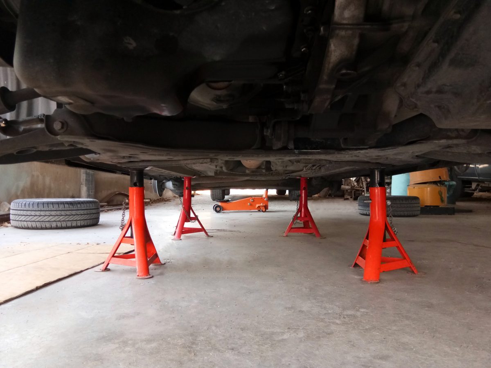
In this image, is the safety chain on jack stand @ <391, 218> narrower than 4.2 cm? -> Yes.
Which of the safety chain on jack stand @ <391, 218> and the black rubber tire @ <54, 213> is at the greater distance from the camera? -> The black rubber tire.
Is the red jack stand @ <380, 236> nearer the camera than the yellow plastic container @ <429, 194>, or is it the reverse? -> The red jack stand.
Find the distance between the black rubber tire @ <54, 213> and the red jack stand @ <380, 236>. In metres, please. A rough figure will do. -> About 1.99 m.
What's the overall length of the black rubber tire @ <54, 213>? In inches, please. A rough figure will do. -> About 23 in.
